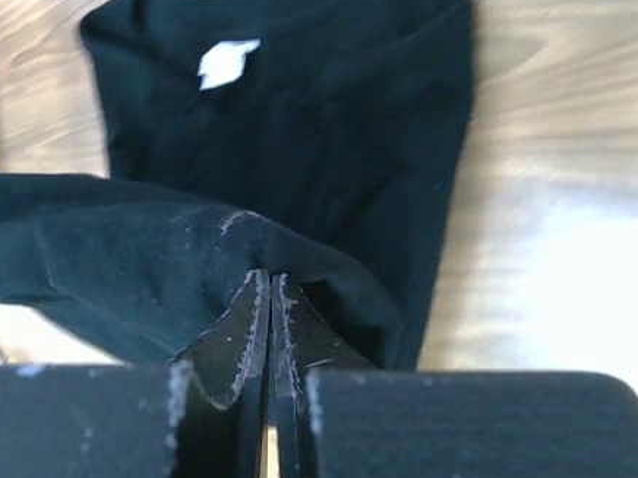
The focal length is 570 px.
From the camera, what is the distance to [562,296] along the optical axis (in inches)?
9.78

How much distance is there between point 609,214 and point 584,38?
0.071 meters

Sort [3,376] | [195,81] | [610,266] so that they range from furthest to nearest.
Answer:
[195,81]
[610,266]
[3,376]

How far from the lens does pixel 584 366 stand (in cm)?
25.4

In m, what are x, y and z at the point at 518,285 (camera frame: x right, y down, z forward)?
(0.088, 0.020, 0.259)

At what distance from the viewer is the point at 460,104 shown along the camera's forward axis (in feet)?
0.832

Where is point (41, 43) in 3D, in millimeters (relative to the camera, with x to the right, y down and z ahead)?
(-227, -161, 434)

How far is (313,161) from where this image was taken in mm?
300

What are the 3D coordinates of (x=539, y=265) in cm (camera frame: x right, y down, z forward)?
(9.6, 1.1, 25.6)

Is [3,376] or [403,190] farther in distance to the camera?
[403,190]

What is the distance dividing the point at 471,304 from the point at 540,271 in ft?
0.117

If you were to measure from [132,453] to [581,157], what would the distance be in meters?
0.238

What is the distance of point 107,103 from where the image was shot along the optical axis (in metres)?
0.379

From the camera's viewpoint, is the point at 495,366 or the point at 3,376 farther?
the point at 495,366

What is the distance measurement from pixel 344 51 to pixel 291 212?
0.092 m

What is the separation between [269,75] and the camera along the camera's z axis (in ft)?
1.005

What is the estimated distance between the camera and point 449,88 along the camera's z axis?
25.4 centimetres

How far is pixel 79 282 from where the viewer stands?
0.244m

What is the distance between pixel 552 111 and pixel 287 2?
14.6 cm

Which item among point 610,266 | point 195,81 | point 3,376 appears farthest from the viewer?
point 195,81

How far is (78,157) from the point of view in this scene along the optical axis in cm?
44.2

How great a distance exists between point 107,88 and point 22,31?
14.3 cm
